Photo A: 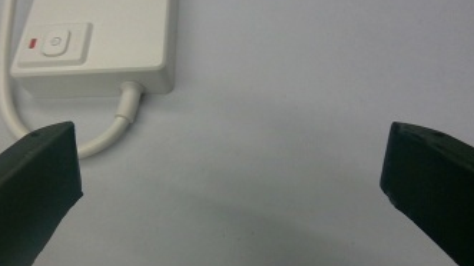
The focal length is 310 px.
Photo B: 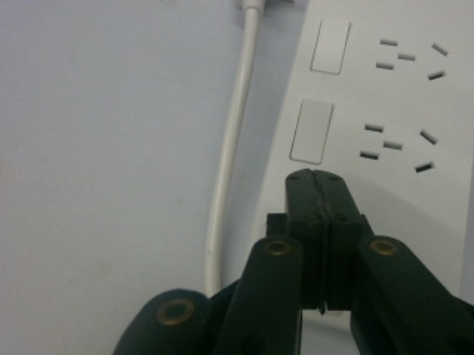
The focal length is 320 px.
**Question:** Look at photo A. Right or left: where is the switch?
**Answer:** Left.

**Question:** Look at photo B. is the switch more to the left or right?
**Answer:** Right.

